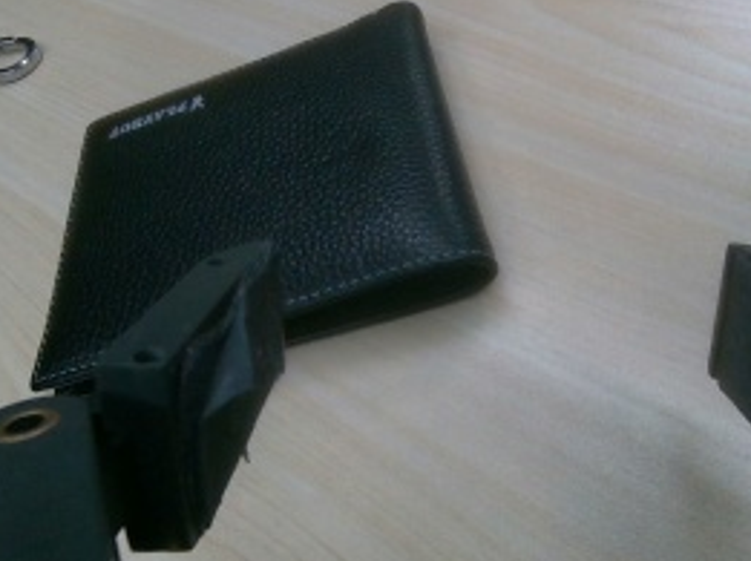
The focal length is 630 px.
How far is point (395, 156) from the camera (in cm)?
16.1
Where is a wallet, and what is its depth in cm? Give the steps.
Position in the image: (297, 153)
Edge pixels: (61, 260), (455, 142)
Size in the image = √((455 - 61)² + (260 - 142)²) = 411 px
Real size ≈ 11.5 cm
Distance from the camera = focal length × real size / size in the image = 630 × 11.5 / 411 = 17.6 cm
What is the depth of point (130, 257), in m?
0.17
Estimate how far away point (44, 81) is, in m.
0.24
